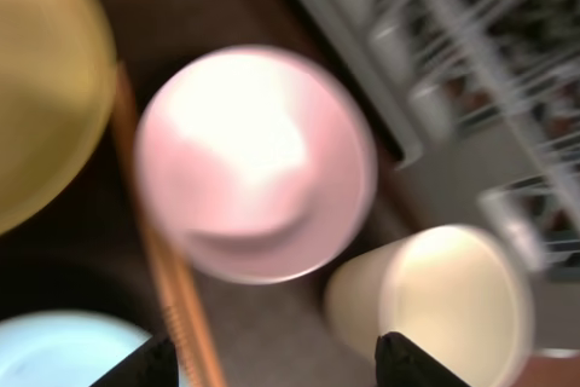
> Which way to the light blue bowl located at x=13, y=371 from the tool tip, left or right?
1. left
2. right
1.
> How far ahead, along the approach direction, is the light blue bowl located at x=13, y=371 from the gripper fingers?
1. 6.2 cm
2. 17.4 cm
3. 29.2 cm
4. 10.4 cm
1.
